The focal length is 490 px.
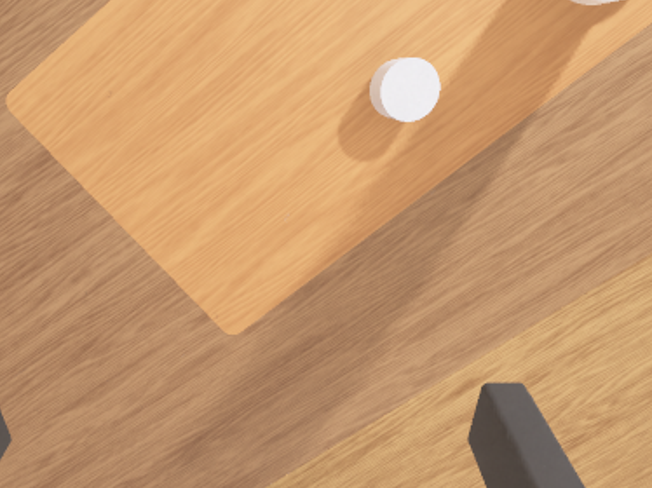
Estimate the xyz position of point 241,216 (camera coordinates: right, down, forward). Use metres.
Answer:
(-0.066, -0.021, 0.377)

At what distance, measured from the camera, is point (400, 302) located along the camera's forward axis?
1.397ft

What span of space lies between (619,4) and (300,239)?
0.29 meters

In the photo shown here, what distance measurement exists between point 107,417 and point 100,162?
221 mm

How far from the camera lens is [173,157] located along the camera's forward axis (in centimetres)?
35.4

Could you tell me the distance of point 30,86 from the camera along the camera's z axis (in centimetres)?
32.3

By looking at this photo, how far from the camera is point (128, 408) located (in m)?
0.41

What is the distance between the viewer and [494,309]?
1.458 ft

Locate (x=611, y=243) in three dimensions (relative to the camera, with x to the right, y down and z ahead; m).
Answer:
(0.242, 0.000, 0.443)

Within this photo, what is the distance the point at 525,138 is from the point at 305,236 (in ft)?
0.61

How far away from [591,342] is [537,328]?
0.21 m

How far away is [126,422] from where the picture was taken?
417 mm

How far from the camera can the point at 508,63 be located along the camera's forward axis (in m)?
0.38

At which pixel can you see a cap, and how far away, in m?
[405,89], 0.340 m

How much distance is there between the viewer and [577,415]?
177.6 cm
